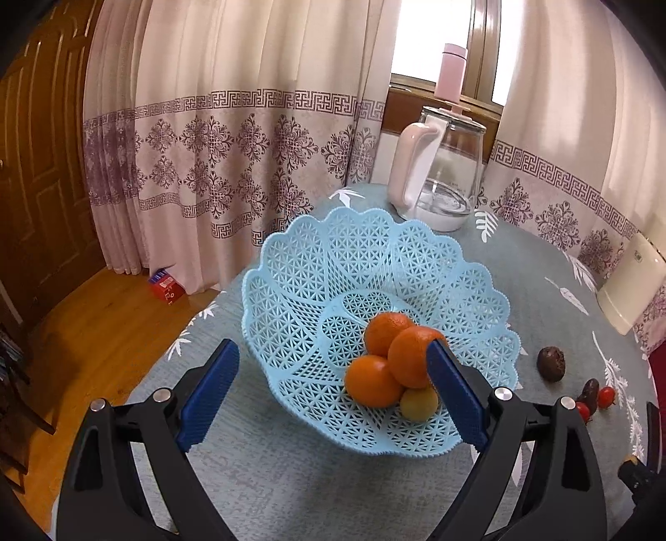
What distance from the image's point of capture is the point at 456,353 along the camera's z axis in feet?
0.65

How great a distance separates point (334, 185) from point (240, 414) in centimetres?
55.4

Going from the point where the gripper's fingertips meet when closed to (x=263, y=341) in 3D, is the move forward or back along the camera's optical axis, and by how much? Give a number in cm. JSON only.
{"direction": "forward", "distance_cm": 2.4}

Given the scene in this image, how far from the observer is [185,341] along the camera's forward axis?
17.8 cm

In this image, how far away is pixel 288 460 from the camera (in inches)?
4.89

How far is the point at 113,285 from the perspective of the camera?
1088 mm

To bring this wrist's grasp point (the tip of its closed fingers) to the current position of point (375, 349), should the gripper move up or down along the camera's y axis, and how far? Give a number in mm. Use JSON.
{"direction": "down", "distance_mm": 20}

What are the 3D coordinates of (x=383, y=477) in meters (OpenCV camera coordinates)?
(0.034, 0.130, 0.122)

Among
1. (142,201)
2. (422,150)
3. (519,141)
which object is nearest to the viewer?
(422,150)

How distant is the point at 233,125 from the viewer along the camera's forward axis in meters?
0.57

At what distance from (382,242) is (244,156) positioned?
59.0 cm

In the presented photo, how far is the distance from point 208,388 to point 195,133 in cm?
88.6

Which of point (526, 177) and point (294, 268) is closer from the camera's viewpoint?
point (294, 268)

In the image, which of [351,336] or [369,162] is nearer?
[351,336]

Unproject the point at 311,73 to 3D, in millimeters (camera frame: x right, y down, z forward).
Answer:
(-45, -459, 457)

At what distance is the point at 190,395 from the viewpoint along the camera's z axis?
0.227 feet

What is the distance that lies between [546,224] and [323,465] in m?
0.69

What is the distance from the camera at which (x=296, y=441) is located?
0.443ft

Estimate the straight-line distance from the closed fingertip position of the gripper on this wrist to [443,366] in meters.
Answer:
0.06

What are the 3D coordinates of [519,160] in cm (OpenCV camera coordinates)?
(42.0, -25.1, 41.4)

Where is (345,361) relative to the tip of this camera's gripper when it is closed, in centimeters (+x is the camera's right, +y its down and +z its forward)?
(1.1, 3.4, 5.9)

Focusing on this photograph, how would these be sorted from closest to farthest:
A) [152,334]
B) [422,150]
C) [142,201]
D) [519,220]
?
1. [422,150]
2. [519,220]
3. [142,201]
4. [152,334]

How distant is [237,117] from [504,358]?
0.74m

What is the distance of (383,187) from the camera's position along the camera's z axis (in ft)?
1.62

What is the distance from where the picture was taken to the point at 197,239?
0.90m

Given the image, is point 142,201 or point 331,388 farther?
point 142,201

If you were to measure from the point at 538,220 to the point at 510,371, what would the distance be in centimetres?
54.4
